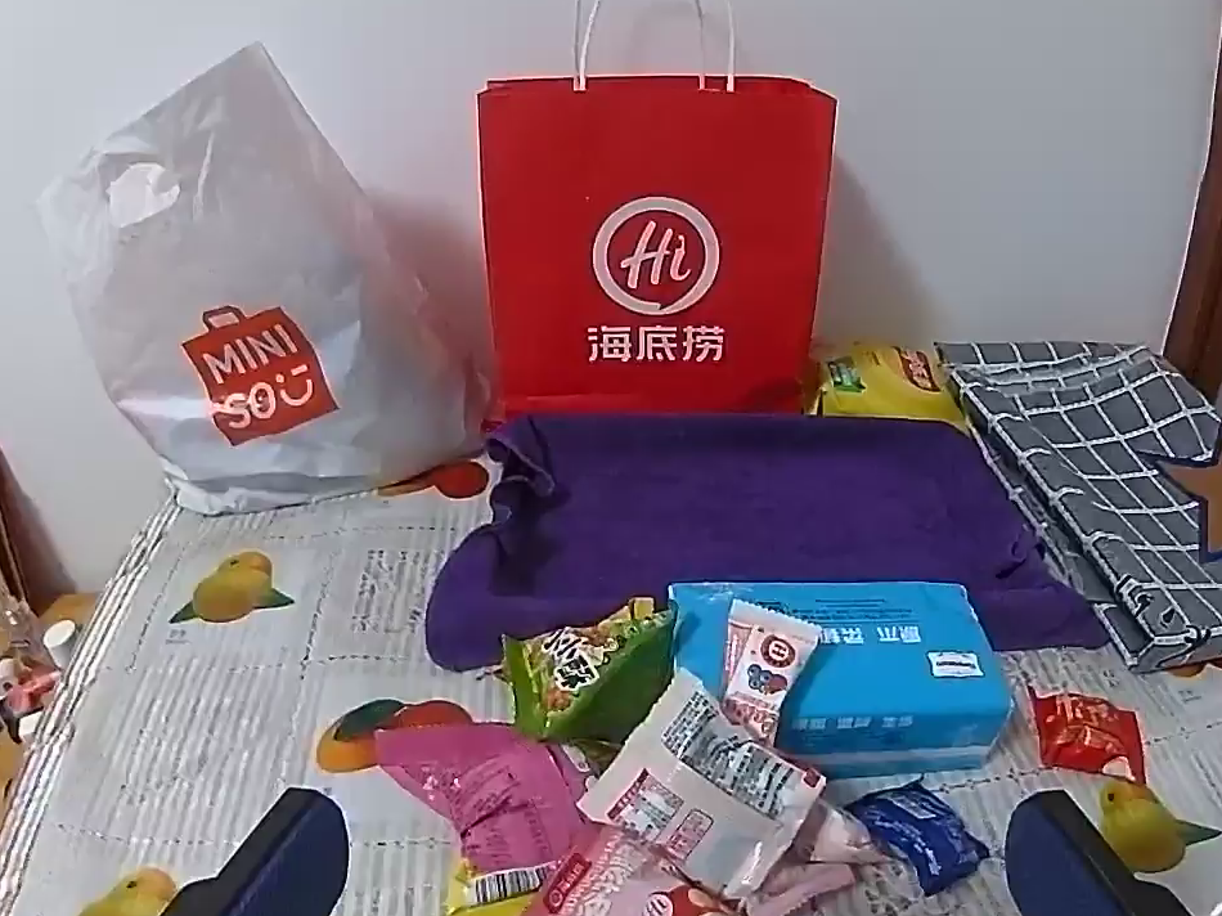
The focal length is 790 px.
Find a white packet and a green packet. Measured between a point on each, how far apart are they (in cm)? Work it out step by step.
White packet: pixel (695, 789), depth ~ 27.9 cm
Green packet: pixel (596, 678), depth ~ 31.3 cm
Offset across the image ~ 5.3 cm
Depth offset = 31.3 - 27.9 = 3.4 cm
Distance = sqrt(offset across the image**2 + depth offset**2) = sqrt(5.3**2 + 3.4**2) = 6.3 cm
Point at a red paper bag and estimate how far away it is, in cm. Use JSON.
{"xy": [652, 214], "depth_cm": 47.7}
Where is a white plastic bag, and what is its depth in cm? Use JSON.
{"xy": [252, 318], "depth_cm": 42.4}
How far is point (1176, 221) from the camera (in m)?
0.635
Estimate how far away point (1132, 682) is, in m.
0.418
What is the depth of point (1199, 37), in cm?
50.9
